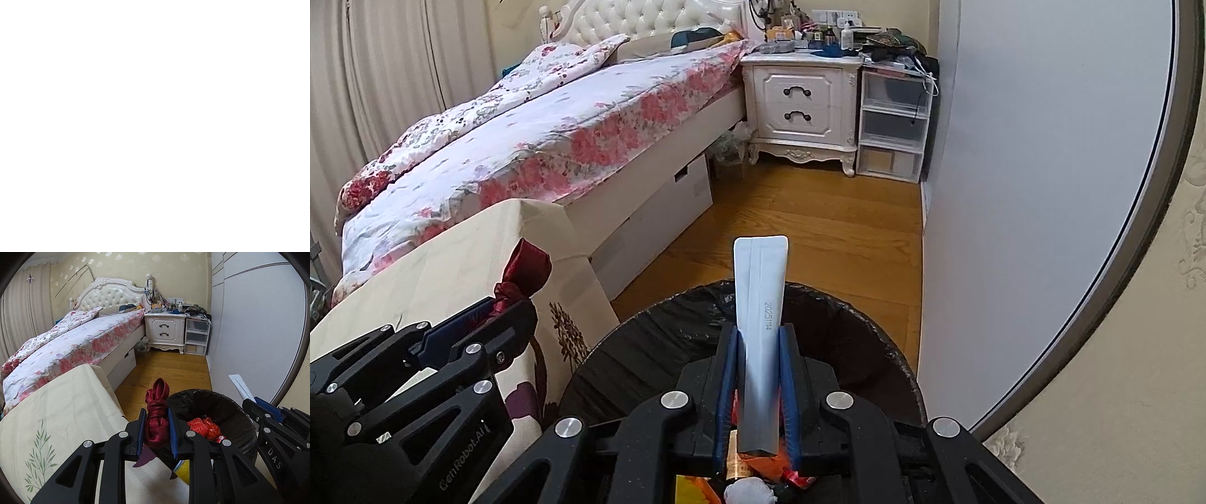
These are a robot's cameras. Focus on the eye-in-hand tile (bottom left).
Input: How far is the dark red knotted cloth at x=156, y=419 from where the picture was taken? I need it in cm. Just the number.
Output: 11
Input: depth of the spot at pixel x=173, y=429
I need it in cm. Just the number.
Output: 8
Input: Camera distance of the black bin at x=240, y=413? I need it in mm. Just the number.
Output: 241
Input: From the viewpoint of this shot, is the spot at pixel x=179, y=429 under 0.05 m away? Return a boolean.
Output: False
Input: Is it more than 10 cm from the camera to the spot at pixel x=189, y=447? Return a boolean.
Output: False
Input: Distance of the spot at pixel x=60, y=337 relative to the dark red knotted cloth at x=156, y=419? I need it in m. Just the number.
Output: 1.21
